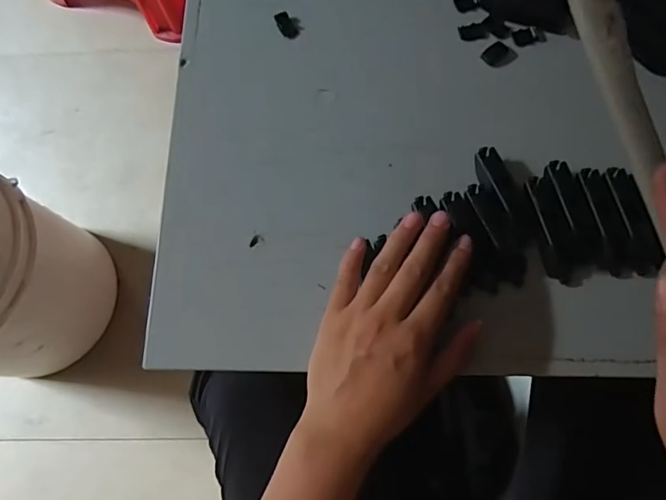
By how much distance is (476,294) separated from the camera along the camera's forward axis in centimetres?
33.6

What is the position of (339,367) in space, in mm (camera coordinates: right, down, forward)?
(4, 73, 299)

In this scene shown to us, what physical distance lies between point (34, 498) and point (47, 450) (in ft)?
0.245

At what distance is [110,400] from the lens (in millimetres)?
880

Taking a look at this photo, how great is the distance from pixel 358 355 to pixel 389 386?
25 mm

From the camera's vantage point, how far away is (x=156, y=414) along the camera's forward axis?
2.863 feet

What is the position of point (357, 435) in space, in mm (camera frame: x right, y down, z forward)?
(15, 111, 290)

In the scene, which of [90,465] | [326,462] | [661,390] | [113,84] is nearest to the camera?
[661,390]

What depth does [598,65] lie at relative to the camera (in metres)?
0.174

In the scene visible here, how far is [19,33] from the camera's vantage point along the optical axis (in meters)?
1.072

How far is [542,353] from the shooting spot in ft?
1.065

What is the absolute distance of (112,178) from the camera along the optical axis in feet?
3.281

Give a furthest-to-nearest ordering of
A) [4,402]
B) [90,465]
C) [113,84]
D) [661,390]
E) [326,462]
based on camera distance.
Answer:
1. [113,84]
2. [4,402]
3. [90,465]
4. [326,462]
5. [661,390]

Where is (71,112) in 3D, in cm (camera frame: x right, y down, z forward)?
(-54.1, -28.5, 102.4)

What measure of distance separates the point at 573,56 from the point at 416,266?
230 millimetres

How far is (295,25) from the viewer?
0.405 m

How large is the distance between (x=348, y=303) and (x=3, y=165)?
3.056 feet

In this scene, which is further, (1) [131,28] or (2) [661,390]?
(1) [131,28]

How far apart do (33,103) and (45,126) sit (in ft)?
0.197

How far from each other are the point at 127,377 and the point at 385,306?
743mm

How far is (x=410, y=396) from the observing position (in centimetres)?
29.3

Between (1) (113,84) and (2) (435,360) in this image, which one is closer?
(2) (435,360)
